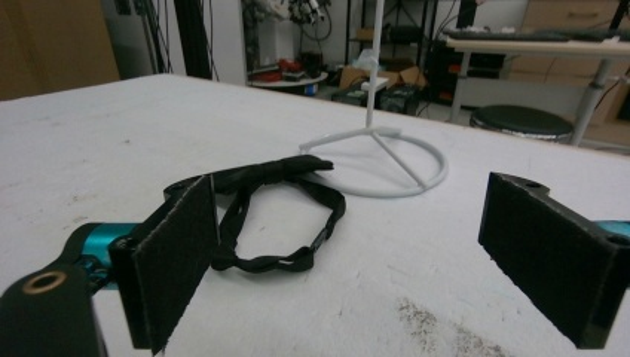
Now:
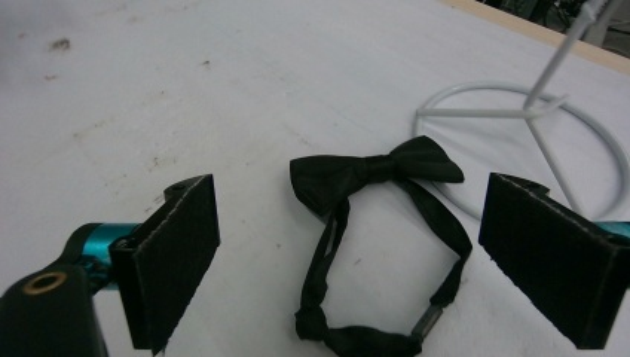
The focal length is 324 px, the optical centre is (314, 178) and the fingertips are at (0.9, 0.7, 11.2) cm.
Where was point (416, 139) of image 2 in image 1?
[300, 155]
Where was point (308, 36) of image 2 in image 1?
[214, 122]
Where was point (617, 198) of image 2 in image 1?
[439, 172]
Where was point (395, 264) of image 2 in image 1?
[293, 225]
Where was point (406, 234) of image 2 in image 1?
[299, 209]
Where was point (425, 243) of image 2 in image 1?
[313, 210]
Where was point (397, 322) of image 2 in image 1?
[296, 251]
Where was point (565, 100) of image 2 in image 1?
[398, 131]
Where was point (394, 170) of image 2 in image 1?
[283, 168]
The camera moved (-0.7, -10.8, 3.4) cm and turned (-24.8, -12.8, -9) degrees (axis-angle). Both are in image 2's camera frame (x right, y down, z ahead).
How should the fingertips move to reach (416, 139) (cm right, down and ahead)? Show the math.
In image 1: (300, 155)
Lens distortion: small
With the camera's turn undone = (300, 155) rotated by (24.8, 12.8, 9) degrees = (394, 1)
Parallax in y = 1 - 139 = -138 px
Pixels from centre = 1 - 178 = -177 px
Depth = (focal length × move down - pixels from centre × move ahead) / parallax = (324 × (-10.8) - (-177) × 3.4) / (-138) = (-3499.2 - (-601.8)) / (-138) = -2897.4 / (-138) = 21.0 cm
Right of the camera = (x - centre x) × depth / focal length = (416 - 314) × 21.0 / 324 = 6.6 cm
Down from the camera = (y - centre y) × depth / focal length = (139 - 178) × 21.0 / 324 = -2.5 cm
From the fingertips = (right, down, depth) - fingertips = (6.6, -2.5, 21.0) - (0.9, 0.7, 11.2) = (5.7, -3.2, 9.8) cm
Between the fingers? no
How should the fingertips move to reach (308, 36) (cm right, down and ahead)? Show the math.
In image 1: (214, 122)
Lens distortion: small
With the camera's turn undone = (214, 122) rotated by (24.8, 12.8, 9) degrees = (302, -52)
Parallax in y = -52 - 36 = -88 px
Pixels from centre = -52 - 178 = -230 px
Depth = (focal length × move down - pixels from centre × move ahead) / parallax = (324 × (-10.8) - (-230) × 3.4) / (-88) = (-3499.2 - (-782)) / (-88) = -2717.2 / (-88) = 30.9 cm
Right of the camera = (x - centre x) × depth / focal length = (308 - 314) × 30.9 / 324 = -0.6 cm
Down from the camera = (y - centre y) × depth / focal length = (36 - 178) × 30.9 / 324 = -13.5 cm
From the fingertips = (right, down, depth) - fingertips = (-0.6, -13.5, 30.9) - (0.9, 0.7, 11.2) = (-1.5, -14.2, 19.7) cm
Between the fingers? no
